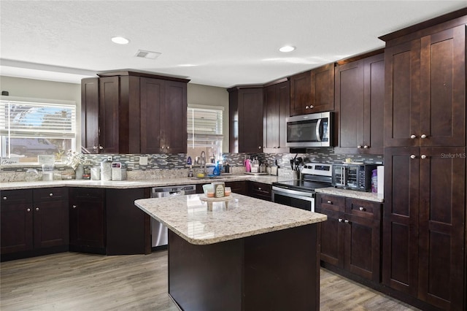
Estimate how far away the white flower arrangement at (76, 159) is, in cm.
423.0
